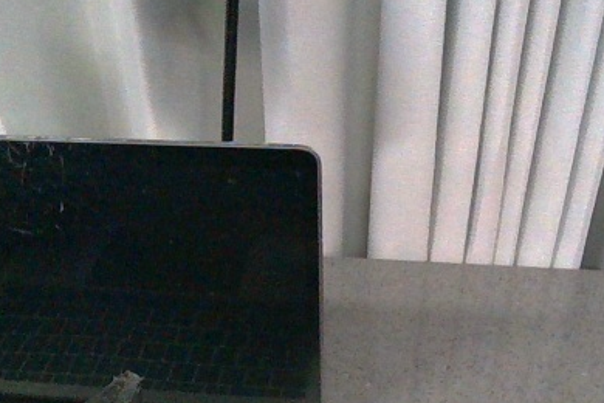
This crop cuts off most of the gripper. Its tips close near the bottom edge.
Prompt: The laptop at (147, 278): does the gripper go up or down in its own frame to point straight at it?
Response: down

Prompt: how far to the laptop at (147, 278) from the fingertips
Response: 286 millimetres

